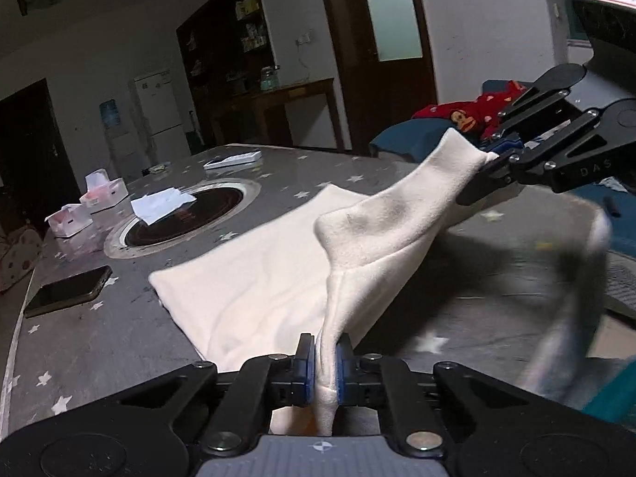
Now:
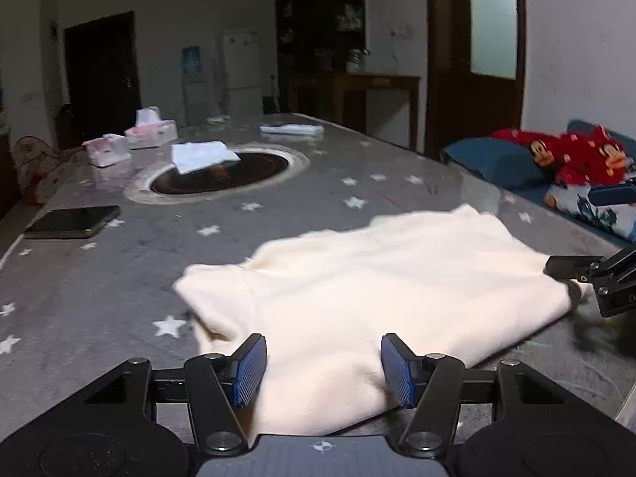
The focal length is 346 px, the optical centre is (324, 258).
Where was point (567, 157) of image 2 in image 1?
[487, 118]
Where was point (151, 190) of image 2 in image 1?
[129, 245]
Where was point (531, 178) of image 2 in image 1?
hidden
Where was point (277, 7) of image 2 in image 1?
[180, 42]
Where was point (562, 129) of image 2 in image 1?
[478, 93]
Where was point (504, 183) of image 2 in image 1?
hidden
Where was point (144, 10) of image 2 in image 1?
[55, 75]
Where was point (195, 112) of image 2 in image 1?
[127, 165]
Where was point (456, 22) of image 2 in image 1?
[356, 17]
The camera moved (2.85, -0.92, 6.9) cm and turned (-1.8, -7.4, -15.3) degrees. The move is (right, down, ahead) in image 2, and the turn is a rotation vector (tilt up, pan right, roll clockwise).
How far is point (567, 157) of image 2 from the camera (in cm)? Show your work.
Match in image 1: (487, 118)
Lens distortion: too large to triangulate
Estimated depth ≈ 119.8 cm
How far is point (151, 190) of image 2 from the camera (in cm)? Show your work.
Match in image 1: (129, 245)
Lens distortion: too large to triangulate
Estimated depth ≈ 48.5 cm
